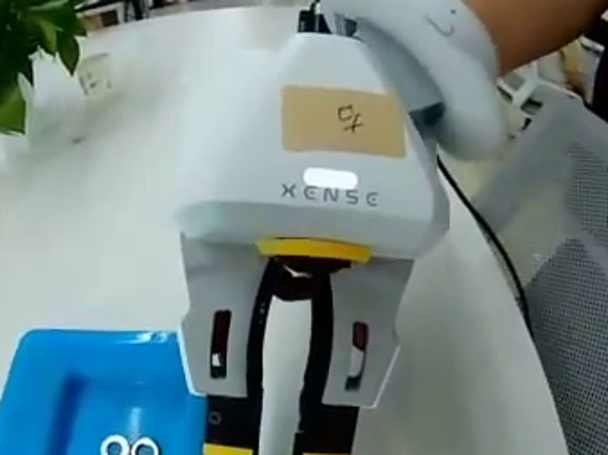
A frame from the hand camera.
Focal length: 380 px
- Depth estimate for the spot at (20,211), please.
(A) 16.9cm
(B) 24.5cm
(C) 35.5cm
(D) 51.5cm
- C
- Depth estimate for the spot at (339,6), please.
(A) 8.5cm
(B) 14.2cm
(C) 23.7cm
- A
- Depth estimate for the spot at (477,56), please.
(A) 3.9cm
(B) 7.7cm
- B
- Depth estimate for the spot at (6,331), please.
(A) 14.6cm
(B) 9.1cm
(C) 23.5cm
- C
